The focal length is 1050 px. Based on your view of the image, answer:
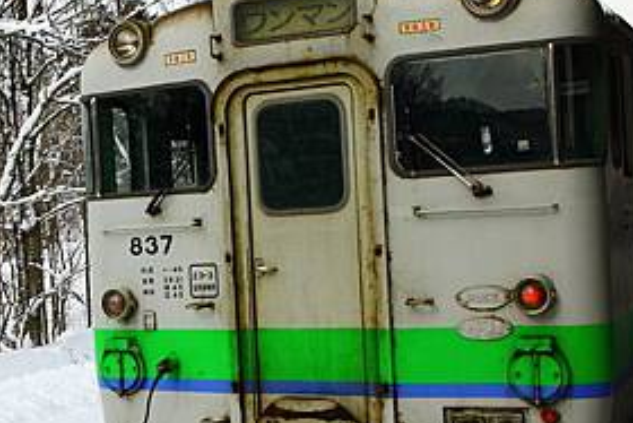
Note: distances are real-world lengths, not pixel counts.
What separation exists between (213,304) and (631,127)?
2244 millimetres

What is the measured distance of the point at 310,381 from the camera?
4865 mm

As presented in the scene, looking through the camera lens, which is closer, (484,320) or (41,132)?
(484,320)

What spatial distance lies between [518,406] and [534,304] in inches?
17.3

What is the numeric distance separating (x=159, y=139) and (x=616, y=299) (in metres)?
2.27

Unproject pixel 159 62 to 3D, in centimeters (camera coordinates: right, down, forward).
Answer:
(-78, -74, 519)

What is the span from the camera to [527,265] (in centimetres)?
451

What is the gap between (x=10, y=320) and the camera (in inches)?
597

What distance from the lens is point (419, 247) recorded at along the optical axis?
4.69m

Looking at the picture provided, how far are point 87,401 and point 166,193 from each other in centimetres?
535

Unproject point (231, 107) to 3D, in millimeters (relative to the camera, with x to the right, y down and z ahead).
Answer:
(-408, -499, 5031)

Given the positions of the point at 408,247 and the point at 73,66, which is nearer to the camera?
the point at 408,247

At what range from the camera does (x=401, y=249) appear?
472cm

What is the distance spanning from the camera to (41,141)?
52.1ft

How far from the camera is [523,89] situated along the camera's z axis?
4.57m

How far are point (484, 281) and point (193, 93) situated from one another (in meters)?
1.67

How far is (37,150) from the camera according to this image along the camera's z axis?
1415 cm

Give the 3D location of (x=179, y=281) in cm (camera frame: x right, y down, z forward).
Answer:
(-67, 34, 509)

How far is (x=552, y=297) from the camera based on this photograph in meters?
4.46

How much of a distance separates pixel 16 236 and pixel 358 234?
11.3 metres
